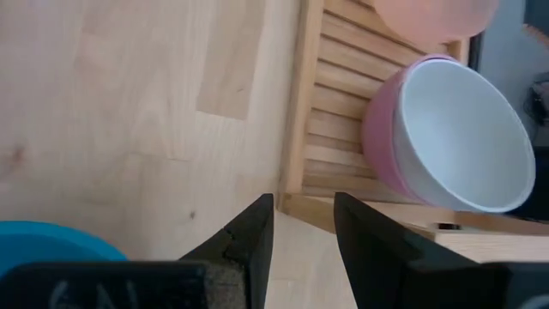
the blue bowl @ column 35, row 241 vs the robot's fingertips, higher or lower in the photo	lower
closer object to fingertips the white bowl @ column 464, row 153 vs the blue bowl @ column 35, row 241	the blue bowl
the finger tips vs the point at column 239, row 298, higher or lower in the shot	higher
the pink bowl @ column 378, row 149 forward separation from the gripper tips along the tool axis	15.3 cm
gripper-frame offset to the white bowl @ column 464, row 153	right 19.2 cm, down 4.5 cm, forward 18.3 cm
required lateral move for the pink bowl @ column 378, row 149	right
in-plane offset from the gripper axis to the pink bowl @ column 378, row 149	right 8.7 cm, down 3.1 cm
